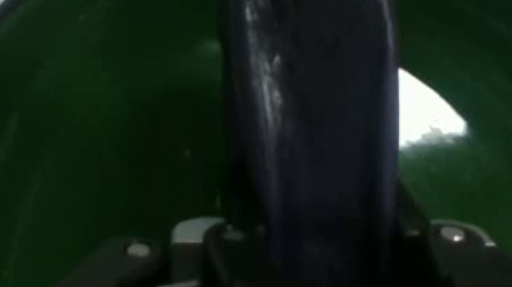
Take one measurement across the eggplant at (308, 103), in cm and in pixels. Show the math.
Actual size ~ 3.2 cm
Endpoints: (229, 109), (398, 97)
Apparent size = sqrt((398 - 229)**2 + (109 - 97)**2) = 169 px
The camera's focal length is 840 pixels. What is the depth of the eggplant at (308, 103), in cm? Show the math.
Distance from the camera = focal length * actual size / apparent size = 840 * 3.2 / 169 = 15.9 cm
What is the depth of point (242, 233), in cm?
13.9
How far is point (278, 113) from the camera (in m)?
0.157
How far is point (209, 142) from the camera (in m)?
0.249
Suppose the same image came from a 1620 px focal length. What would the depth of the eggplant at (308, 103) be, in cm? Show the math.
Distance from the camera = focal length * actual size / apparent size = 1620 * 3.2 / 169 = 30.7 cm
